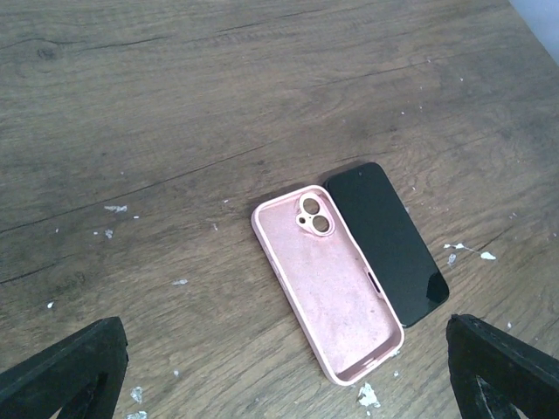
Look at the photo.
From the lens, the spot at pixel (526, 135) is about 0.468 m away.
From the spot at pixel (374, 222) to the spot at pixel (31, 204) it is 0.267 m.
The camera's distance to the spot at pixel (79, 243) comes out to 0.230 m.
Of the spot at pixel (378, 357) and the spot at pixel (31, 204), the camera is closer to the spot at pixel (31, 204).
